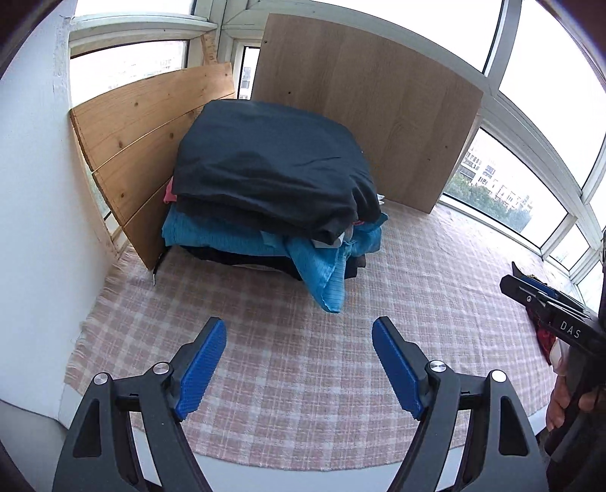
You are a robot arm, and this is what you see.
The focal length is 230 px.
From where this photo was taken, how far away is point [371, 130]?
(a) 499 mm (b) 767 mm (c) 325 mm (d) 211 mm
(a) 499 mm
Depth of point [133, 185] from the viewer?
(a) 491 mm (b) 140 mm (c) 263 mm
(c) 263 mm
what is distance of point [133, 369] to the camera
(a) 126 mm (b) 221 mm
(b) 221 mm
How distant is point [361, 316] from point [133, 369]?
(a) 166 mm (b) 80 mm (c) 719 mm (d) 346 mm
(d) 346 mm
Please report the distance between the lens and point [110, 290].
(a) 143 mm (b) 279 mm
(b) 279 mm
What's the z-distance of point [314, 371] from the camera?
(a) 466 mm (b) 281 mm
(b) 281 mm
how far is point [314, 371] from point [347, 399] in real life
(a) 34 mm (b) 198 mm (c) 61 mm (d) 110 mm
(c) 61 mm
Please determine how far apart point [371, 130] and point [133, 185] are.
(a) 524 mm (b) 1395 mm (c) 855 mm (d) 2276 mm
(a) 524 mm
